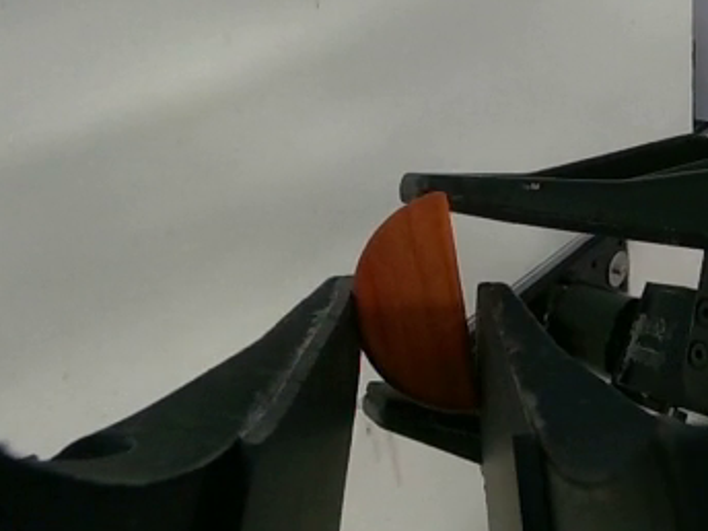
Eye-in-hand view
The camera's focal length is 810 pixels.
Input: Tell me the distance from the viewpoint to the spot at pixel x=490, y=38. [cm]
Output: About 47.0 cm.
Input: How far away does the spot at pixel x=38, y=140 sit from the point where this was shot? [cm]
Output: I'd say 30.8 cm.
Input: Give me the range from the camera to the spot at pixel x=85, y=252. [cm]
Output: Depth: 33.2 cm.
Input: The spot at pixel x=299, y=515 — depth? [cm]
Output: About 9.0 cm from the camera.
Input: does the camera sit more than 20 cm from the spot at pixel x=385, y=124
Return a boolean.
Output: true
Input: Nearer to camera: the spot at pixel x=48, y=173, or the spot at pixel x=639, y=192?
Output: It looks like the spot at pixel x=639, y=192 is nearer.
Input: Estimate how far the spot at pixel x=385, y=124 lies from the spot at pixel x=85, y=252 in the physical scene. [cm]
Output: Just about 17.1 cm.
